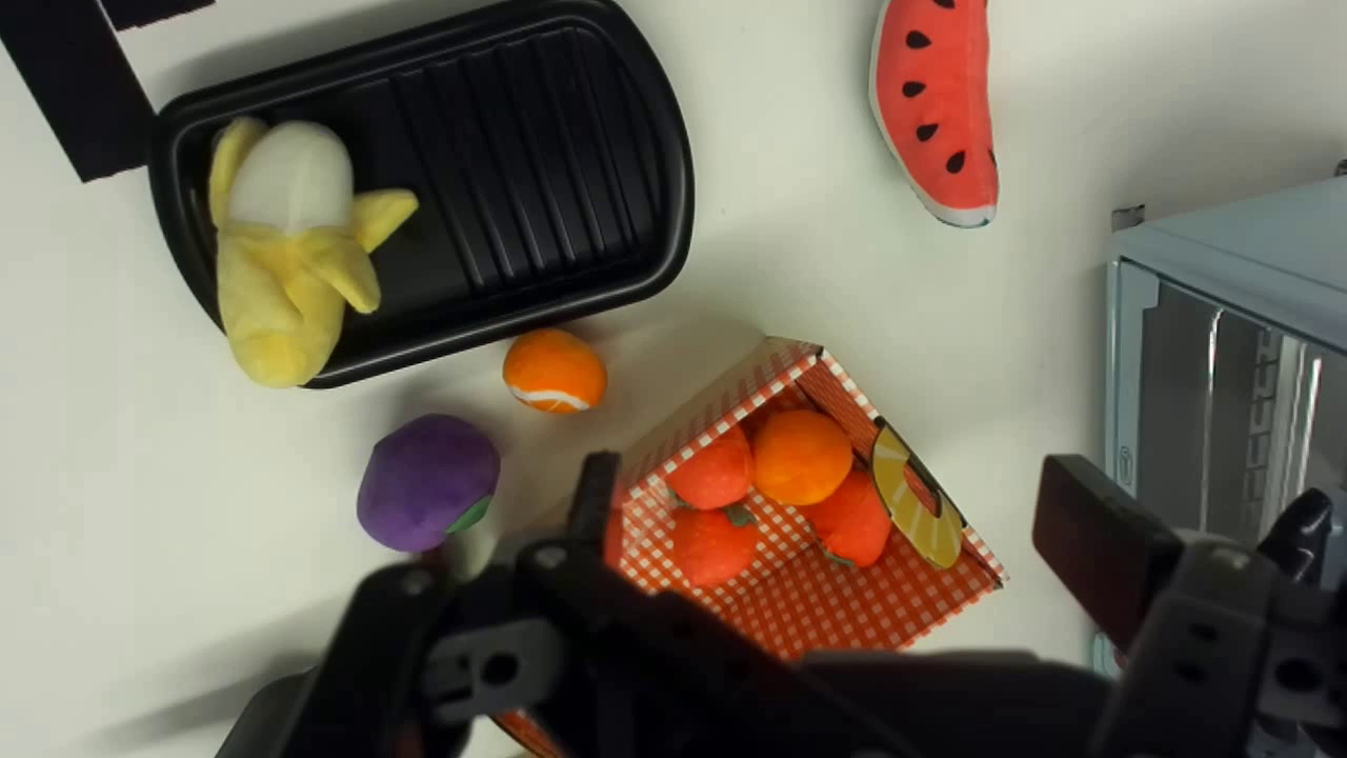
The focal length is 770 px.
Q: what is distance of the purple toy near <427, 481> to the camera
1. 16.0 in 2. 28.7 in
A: 1. 16.0 in
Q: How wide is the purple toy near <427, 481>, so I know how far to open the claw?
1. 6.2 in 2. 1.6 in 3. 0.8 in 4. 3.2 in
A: 4. 3.2 in
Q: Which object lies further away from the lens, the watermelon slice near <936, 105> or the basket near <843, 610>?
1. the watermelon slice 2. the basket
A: 2. the basket
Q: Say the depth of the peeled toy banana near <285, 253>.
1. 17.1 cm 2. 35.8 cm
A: 2. 35.8 cm
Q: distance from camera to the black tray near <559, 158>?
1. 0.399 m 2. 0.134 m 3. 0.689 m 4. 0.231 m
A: 1. 0.399 m
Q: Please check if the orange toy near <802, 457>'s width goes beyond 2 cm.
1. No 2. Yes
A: 2. Yes
